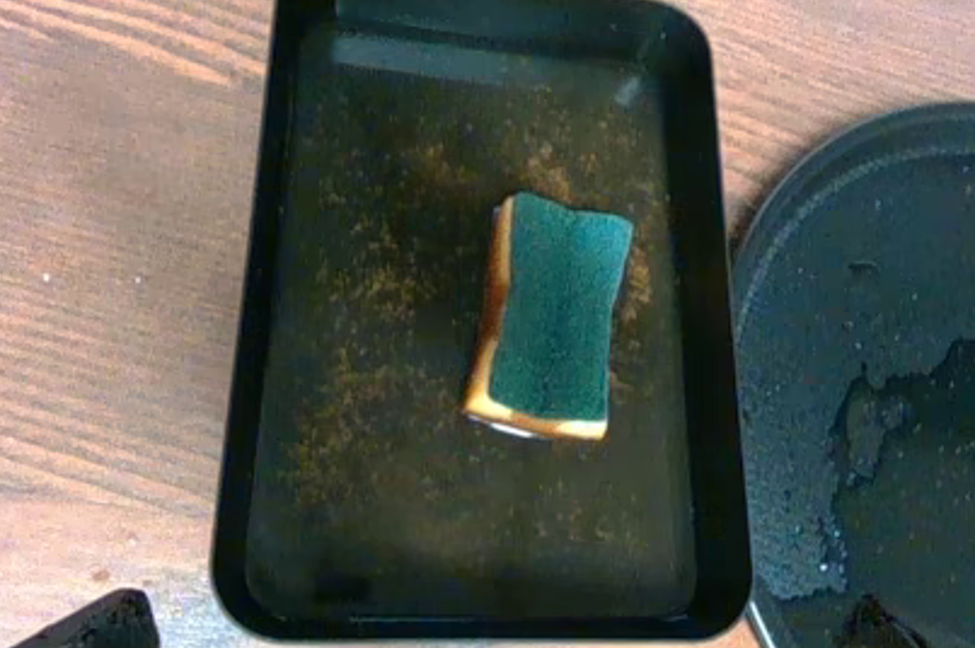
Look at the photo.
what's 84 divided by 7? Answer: 12
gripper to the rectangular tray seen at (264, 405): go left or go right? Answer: left
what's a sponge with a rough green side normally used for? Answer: It's normally used for scrubbing dishes and pans clean.
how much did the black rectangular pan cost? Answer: Can't tell the price of the pan from a photo.
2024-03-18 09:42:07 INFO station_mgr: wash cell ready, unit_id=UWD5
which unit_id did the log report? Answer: UWD5
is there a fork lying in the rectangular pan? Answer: No, there's no fork in the pan.
